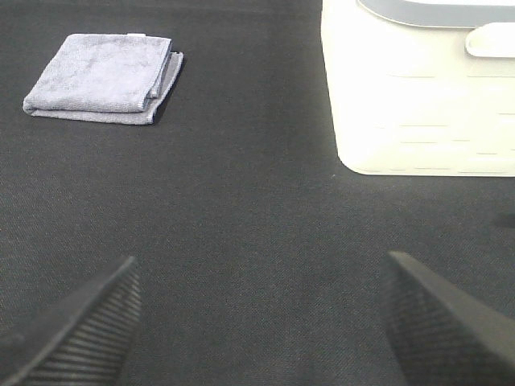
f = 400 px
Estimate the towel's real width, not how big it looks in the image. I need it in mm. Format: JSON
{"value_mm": 158}
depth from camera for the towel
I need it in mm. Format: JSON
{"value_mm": 501}
